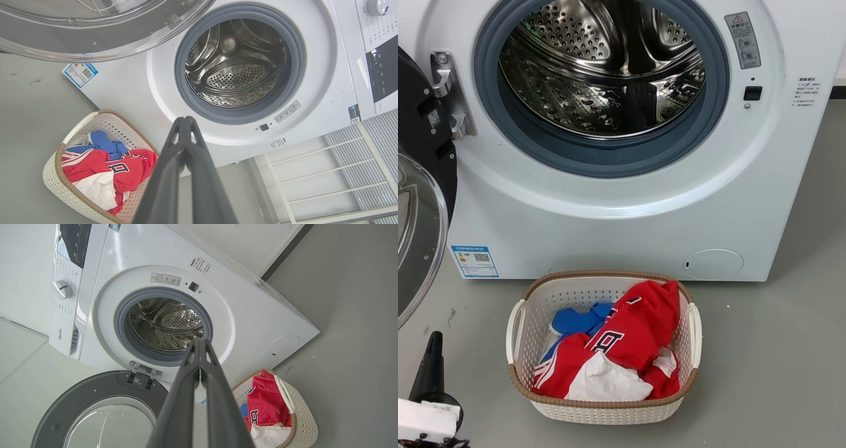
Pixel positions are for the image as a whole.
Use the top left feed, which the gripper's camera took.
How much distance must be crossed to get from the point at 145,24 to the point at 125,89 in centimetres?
29.7

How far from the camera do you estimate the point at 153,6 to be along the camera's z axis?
10.09 inches

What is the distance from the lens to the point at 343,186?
1591 mm

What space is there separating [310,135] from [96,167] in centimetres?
60.8

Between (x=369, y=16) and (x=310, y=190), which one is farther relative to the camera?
(x=310, y=190)

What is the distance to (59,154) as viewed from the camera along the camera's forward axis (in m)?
0.311

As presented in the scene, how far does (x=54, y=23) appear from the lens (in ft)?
0.709

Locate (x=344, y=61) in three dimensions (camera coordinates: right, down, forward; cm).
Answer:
(34.3, -11.9, 39.6)

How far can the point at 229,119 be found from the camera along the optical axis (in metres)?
0.548

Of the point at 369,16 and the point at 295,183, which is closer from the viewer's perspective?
the point at 369,16

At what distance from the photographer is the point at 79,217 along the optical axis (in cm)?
41.9

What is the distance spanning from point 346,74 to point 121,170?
2.058 feet

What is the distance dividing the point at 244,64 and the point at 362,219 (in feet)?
5.852

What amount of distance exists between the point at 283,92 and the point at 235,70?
411mm

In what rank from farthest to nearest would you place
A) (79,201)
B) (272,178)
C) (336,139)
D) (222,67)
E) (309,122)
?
(272,178), (336,139), (222,67), (309,122), (79,201)

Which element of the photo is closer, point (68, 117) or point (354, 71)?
point (354, 71)

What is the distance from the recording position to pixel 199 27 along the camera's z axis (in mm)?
407

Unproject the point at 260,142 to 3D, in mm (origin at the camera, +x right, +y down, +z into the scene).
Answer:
(200, 100, 559)

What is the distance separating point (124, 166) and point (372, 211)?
2.058 metres

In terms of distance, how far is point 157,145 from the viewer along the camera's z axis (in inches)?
24.71

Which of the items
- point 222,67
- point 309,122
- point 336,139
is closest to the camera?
point 309,122

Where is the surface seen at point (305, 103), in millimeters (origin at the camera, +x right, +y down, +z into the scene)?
(301, -25, 480)

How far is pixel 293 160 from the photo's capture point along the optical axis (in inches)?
73.46
